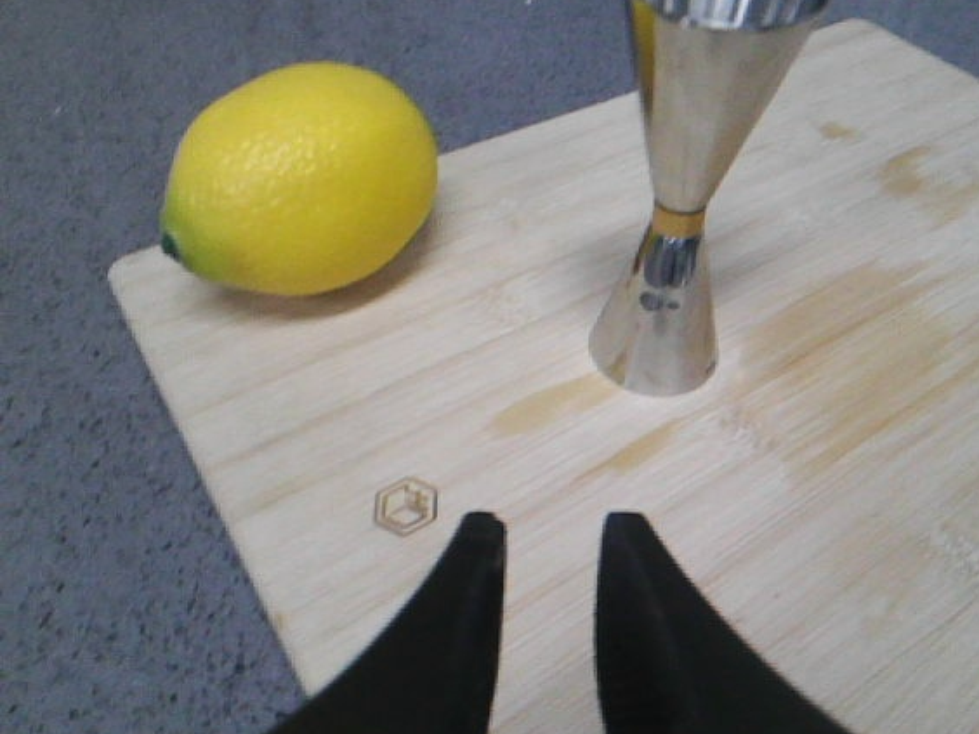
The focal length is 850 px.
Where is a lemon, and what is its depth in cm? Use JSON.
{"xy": [302, 181], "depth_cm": 23.8}
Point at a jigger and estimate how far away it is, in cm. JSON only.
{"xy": [707, 77], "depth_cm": 18.6}
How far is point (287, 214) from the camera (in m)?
0.238
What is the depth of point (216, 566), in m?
0.230
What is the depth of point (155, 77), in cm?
40.8
